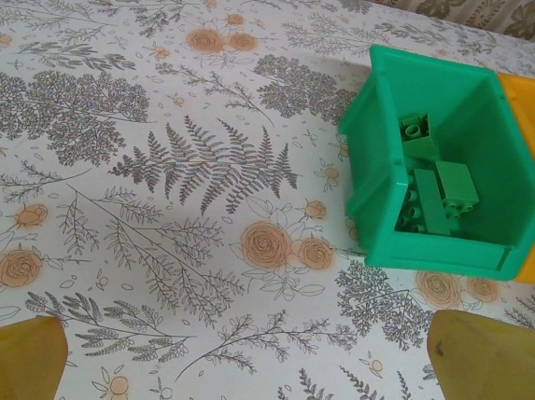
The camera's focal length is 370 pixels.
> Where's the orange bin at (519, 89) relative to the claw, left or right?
right
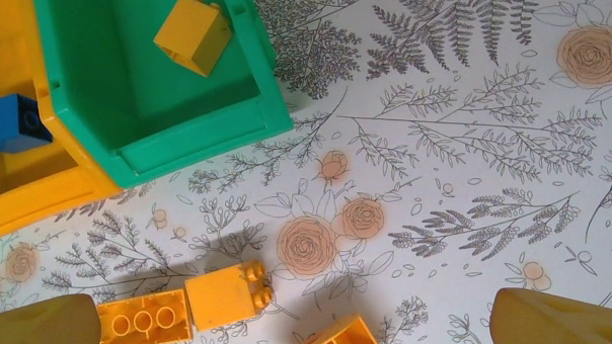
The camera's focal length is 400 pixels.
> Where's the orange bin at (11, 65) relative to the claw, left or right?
left
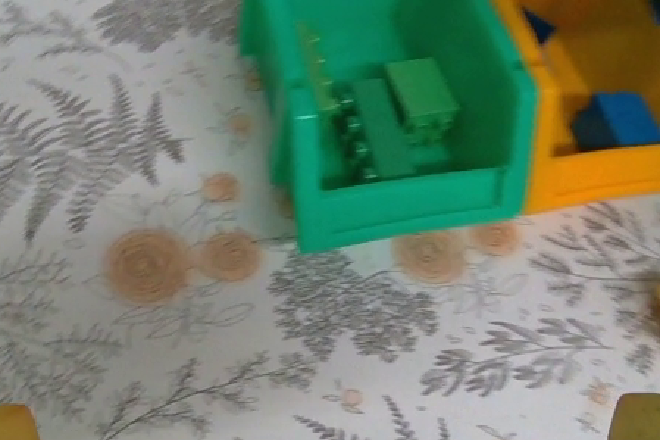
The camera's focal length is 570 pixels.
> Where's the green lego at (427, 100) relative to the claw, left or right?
right
